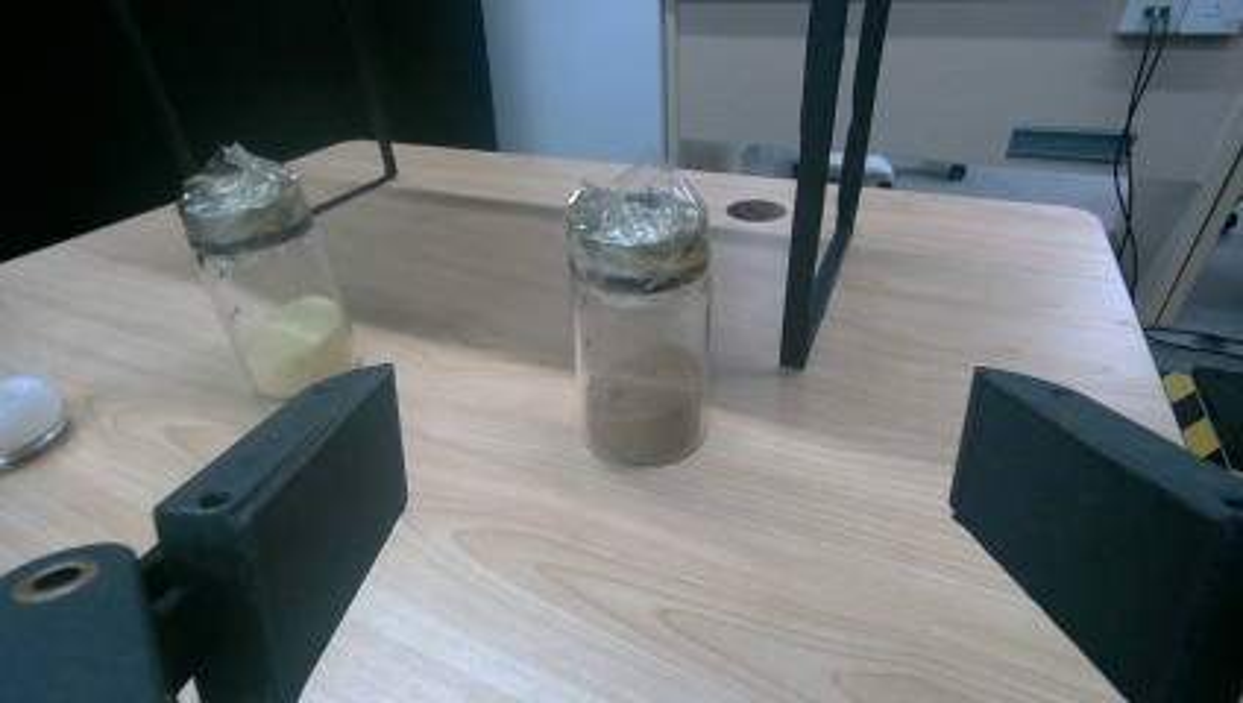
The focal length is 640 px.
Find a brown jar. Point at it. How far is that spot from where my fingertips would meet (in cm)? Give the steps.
Where the fingertips would meet: pixel (670, 401), depth ≈ 11.2 cm
Brown jar: pixel (640, 329), depth ≈ 26.7 cm
Ahead = object depth − fingertip depth = 26.7 − 11.2 = 15.5 cm
Right of the fingertips ≈ 0.0 cm
Down from the fingertips ≈ -1.9 cm
Distance = √(ahead² + right² + down²) = √(15.5² + 0.0² + (-1.9)²) = 15.6 cm
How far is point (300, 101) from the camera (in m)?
1.332
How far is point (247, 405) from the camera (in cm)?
37.2
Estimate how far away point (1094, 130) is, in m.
1.320
